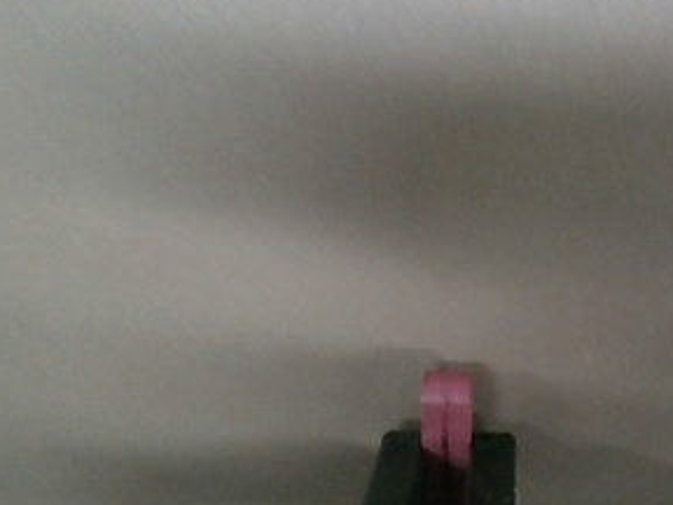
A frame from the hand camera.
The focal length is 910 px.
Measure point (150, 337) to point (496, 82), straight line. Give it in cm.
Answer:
Measured point to point, point (150, 337) and point (496, 82) are 7.5cm apart.
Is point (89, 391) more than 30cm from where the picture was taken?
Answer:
Nope
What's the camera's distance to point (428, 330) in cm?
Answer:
Seen from the camera, point (428, 330) lies at a depth of 15.9cm.
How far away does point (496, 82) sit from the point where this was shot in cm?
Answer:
From the lens, point (496, 82) is about 14.4cm away.
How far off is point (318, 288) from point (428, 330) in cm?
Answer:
The straight-line distance between point (428, 330) and point (318, 288) is 2.0cm.
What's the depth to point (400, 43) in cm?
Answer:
Point (400, 43) appears at a camera distance of 14.5cm.
